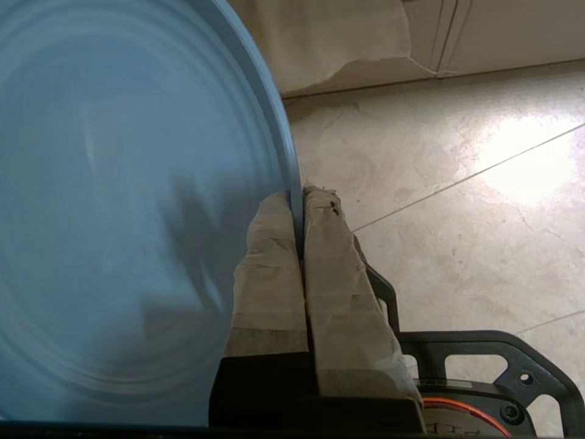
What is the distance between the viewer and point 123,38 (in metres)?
0.144

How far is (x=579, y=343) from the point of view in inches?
31.89

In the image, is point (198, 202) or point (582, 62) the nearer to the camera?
point (198, 202)

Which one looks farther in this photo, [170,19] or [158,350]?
[158,350]

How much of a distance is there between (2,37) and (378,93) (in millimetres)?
814

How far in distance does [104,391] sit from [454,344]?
19.7 cm

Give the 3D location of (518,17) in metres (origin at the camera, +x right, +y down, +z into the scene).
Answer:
(0.280, -0.250, 0.499)

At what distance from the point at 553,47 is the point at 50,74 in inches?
29.19

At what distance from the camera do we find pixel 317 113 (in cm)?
91.0

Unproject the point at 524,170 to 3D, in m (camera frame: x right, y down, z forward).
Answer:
(0.466, -0.099, 0.812)

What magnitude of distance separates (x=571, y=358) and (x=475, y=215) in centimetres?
34.0

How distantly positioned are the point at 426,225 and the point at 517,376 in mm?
665

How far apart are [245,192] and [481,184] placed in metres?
0.798

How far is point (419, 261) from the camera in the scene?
87.8 cm

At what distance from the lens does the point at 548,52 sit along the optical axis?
0.678 m

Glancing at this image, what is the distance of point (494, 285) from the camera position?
0.842 metres

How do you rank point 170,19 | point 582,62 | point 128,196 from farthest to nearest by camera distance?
point 582,62 > point 128,196 > point 170,19

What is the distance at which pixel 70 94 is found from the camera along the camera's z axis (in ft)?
0.513

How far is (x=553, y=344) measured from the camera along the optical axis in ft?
2.696

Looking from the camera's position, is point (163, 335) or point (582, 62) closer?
point (163, 335)

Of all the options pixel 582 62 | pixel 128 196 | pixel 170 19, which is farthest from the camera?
pixel 582 62

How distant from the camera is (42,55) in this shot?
0.488ft

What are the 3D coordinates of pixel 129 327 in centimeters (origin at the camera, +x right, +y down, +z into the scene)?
(-7.7, 5.1, 17.8)
